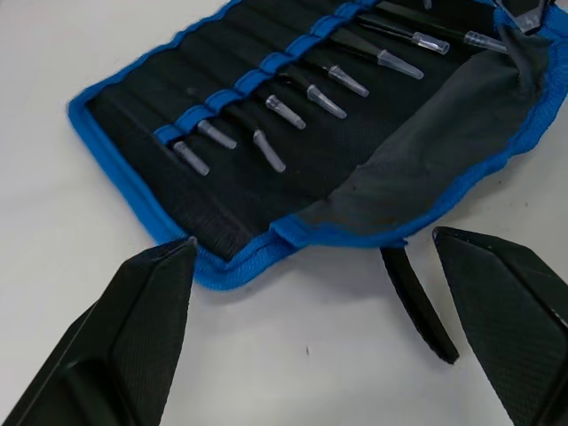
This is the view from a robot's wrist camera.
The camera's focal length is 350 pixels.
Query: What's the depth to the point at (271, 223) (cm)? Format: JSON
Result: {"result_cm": 11.7}
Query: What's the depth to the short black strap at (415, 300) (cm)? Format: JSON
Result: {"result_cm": 10.5}
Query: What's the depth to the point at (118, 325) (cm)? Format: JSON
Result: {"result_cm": 6.1}
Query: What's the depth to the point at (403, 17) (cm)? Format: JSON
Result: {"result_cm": 17.1}
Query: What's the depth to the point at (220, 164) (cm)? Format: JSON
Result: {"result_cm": 14.2}
